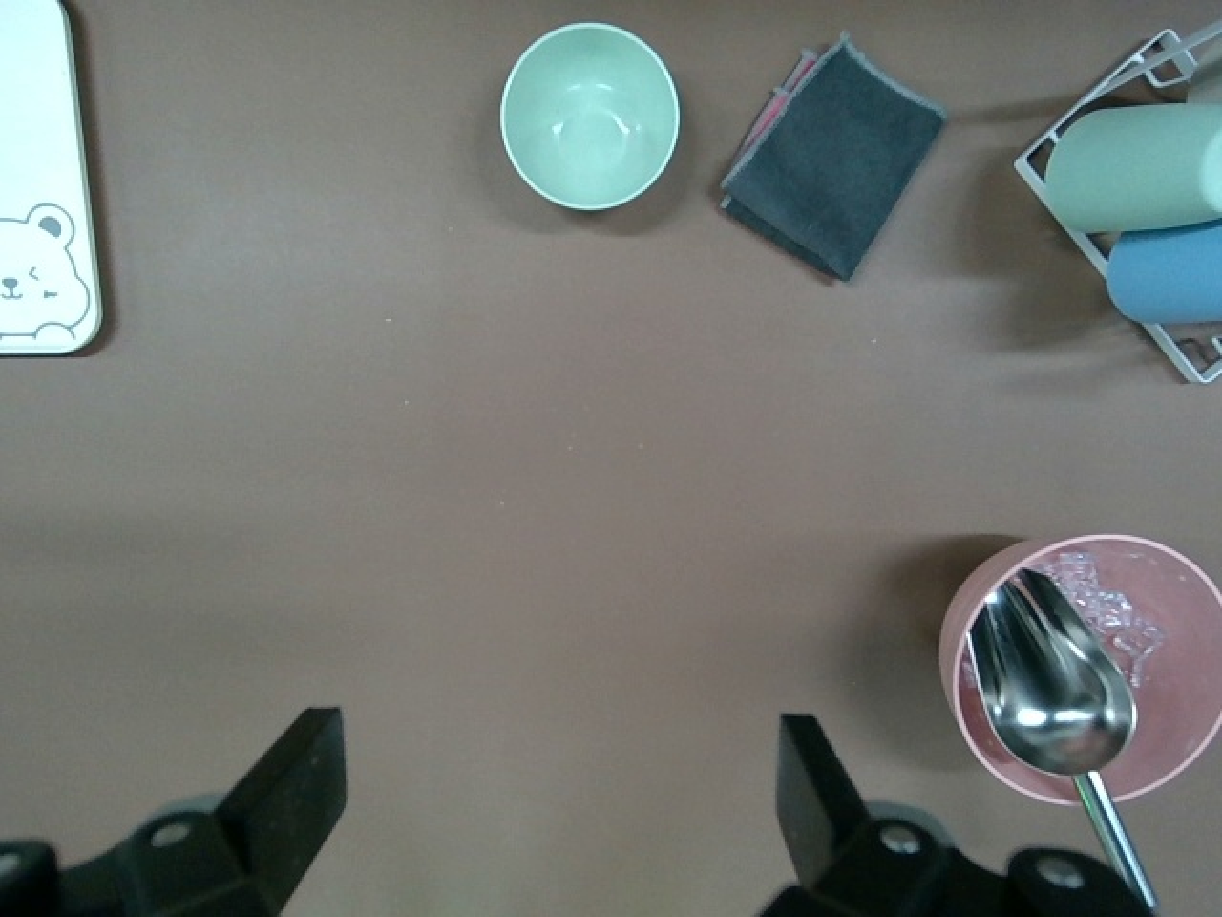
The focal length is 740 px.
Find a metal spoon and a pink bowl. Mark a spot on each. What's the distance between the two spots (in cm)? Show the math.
Metal spoon: pixel (1058, 698), depth ≈ 52.8 cm
Pink bowl: pixel (1177, 688), depth ≈ 53.2 cm
Gap across the image ≈ 8.9 cm
Depth gap = 53.2 - 52.8 = 0.4 cm
Total distance = sqrt(gap across the image^2 + depth gap^2) = sqrt(8.9^2 + 0.4^2) = 8.9 cm
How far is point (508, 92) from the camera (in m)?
0.493
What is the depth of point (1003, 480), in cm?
57.3
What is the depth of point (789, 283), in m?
0.554
